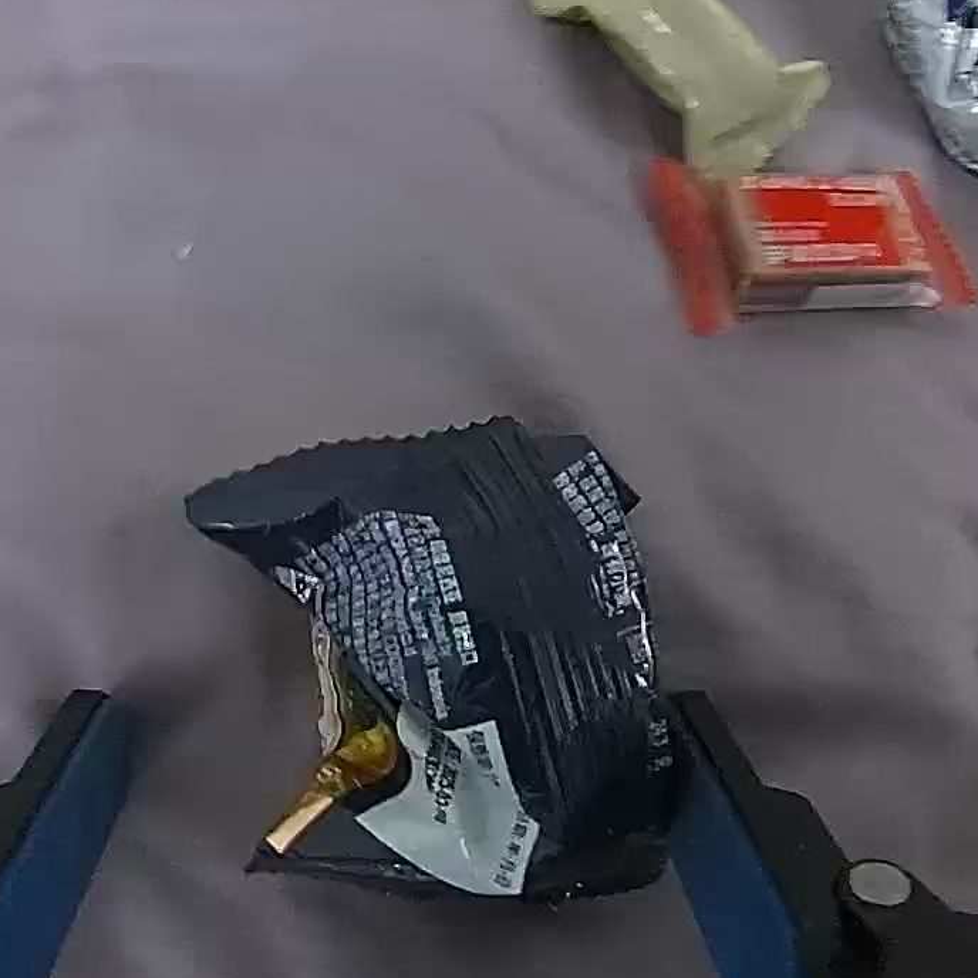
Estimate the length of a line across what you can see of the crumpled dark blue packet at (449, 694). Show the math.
Actual size ≈ 5.4 cm
Edges: (403, 435), (486, 898)
Apparent size = √((486 - 403)² + (898 - 435)²) = 470 px
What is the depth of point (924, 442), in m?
0.129
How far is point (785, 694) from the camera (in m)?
0.115
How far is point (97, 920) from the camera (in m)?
0.099
